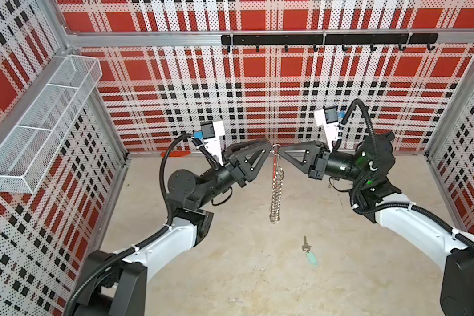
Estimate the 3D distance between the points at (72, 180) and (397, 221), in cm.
91.1
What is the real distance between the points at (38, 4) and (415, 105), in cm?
116.2
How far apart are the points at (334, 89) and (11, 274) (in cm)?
102.5
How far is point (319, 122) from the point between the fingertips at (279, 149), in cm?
10.3
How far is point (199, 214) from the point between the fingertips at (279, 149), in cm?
22.2
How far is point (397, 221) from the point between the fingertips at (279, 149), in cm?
27.9
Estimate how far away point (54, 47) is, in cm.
90.5
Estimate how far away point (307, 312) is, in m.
0.861
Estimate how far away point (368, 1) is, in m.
0.868
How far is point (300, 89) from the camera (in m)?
1.098
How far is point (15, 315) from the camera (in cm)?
74.2
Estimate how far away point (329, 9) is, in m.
0.883
